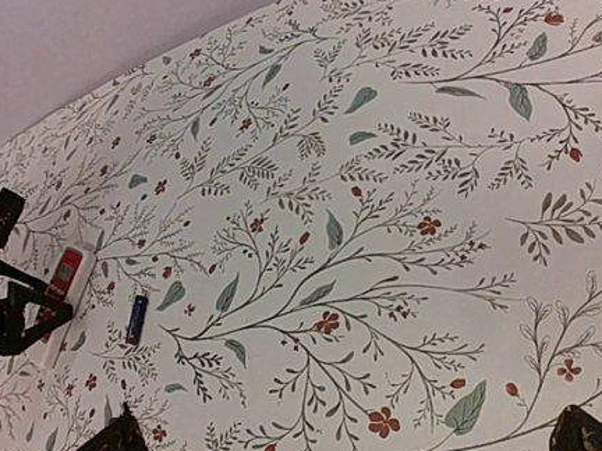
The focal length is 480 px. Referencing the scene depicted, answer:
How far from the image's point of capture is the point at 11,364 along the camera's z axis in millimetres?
480

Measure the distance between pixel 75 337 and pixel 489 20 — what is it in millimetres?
481

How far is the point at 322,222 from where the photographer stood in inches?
13.48

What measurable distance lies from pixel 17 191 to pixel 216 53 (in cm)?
40.8

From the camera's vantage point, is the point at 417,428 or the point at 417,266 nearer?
the point at 417,428

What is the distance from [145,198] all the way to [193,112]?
0.344ft

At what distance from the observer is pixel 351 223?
1.081ft

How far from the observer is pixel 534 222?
26.2cm

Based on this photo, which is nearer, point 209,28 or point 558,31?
point 558,31

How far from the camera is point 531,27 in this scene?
0.322m

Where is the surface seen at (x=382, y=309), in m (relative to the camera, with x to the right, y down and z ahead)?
(0.050, 0.053, 0.290)

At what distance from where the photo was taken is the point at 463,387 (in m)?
0.244

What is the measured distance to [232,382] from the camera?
323 millimetres

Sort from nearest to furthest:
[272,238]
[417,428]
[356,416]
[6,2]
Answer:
[417,428]
[356,416]
[272,238]
[6,2]

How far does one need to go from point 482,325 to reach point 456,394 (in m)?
0.043

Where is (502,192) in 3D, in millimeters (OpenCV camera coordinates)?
(127, -20, 282)

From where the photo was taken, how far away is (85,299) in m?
0.449

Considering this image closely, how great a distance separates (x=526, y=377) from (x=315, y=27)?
378 mm

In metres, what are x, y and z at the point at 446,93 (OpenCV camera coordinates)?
(0.109, -0.099, 0.336)

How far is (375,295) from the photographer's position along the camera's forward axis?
29.7 centimetres

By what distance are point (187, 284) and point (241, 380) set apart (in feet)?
0.334

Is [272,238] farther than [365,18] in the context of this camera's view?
No

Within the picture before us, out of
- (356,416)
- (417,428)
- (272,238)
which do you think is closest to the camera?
(417,428)
